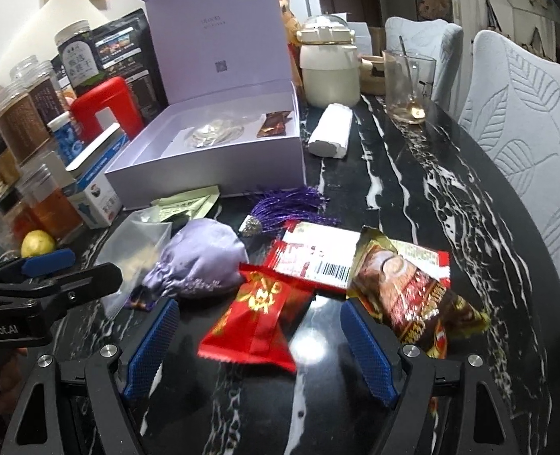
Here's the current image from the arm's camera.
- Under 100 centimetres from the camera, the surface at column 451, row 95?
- yep
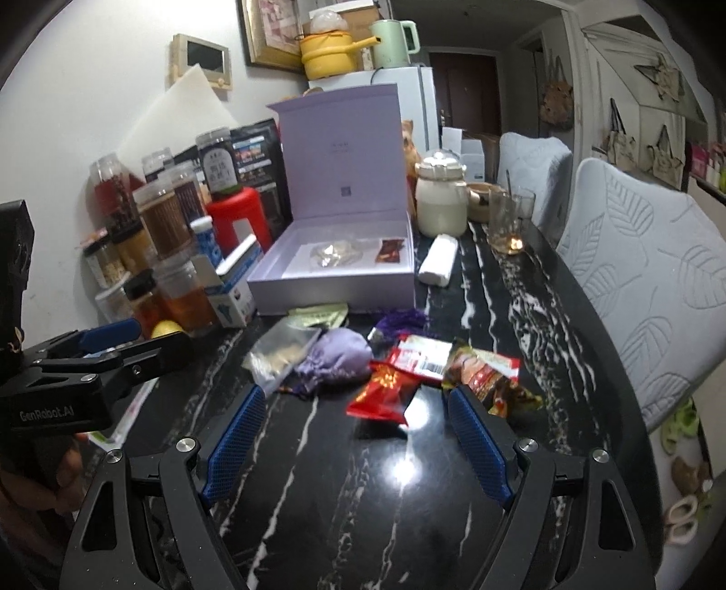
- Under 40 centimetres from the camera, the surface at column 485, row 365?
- yep
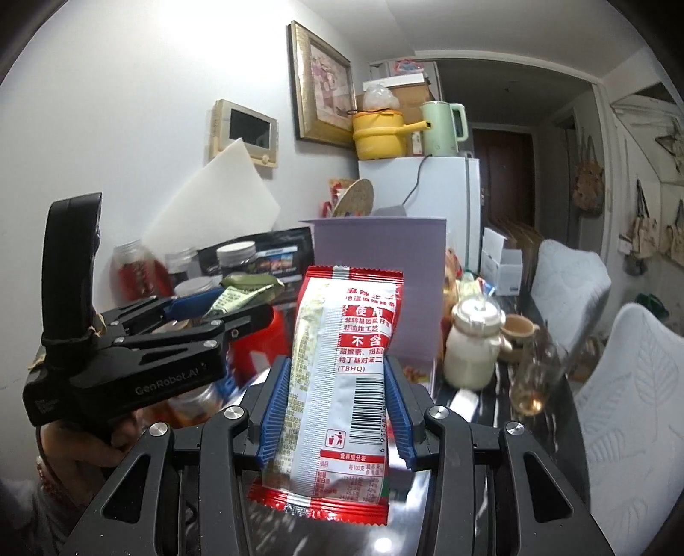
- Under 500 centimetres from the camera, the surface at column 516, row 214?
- yep
